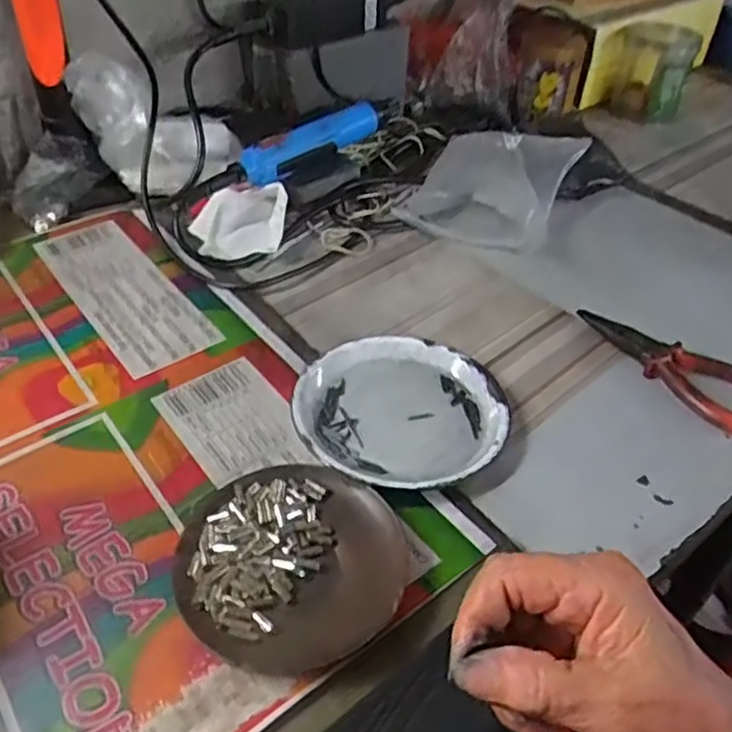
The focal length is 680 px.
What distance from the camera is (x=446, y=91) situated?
2.649 feet

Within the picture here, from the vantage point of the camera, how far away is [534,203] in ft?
2.014

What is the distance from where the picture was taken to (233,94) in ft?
2.473

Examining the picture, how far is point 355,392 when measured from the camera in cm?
45.4

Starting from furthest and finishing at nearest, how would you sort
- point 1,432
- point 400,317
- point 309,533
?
1. point 400,317
2. point 1,432
3. point 309,533

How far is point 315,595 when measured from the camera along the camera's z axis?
1.110 ft

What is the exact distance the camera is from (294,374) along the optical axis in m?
0.463

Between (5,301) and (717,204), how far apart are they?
0.713m

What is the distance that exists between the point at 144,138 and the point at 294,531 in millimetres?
403

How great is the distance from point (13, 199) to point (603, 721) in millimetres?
609

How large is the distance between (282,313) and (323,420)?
0.125 m

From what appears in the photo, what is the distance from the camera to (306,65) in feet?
2.249

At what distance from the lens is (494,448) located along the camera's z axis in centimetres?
41.2

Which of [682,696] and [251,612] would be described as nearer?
[682,696]

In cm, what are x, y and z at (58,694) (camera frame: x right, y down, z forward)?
(-13.9, 14.8, 30.6)

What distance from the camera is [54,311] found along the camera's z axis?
0.517 meters

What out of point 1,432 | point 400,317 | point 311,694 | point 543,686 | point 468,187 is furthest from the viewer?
point 468,187

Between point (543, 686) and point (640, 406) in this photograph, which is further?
point (640, 406)

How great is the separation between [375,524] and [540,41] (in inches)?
26.12

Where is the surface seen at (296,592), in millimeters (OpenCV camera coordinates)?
(-35, 114, 339)

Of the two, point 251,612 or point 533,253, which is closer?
point 251,612

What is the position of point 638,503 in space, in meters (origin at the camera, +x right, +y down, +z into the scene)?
(0.161, 0.081, 0.399)

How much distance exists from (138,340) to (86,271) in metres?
0.107
